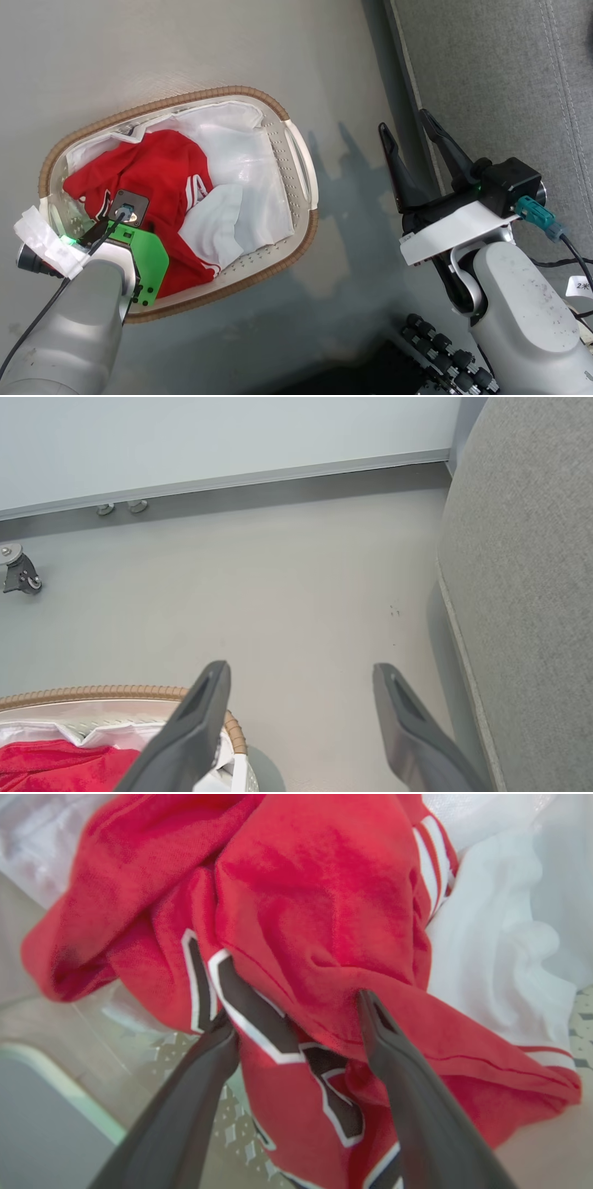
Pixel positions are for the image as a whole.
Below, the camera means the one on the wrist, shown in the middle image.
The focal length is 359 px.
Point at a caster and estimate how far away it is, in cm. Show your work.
Position in the image: (17, 576)
Endpoints: (21, 592), (24, 554)
Size in pixels = sqrt((24 - 21)^2 + (592 - 554)^2) = 38 px
True size ≈ 6.4 cm
Distance = focal length * true size / size in pixels = 359 * 6.4 / 38 = 60.5 cm
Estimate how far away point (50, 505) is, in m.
0.63
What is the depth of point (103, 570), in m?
0.62
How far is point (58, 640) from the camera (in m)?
0.55
